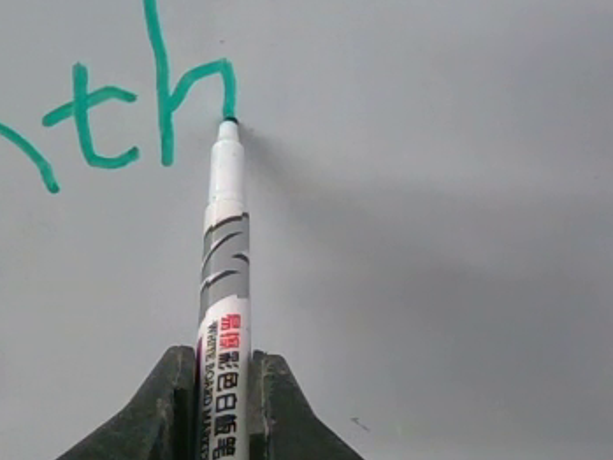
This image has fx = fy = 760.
How far does the camera sit from point (301, 353) in meters? Reply in plain English.
Answer: Point (301, 353) is at a depth of 0.245 m.
What's the 3D distance point (6, 144) to point (497, 392) in meters? Reply in plain English.
Answer: The 3D distance between point (6, 144) and point (497, 392) comes to 0.188 m.
Depth check: is point (485, 332) in front of point (6, 144) from the camera's point of view?
Answer: No.
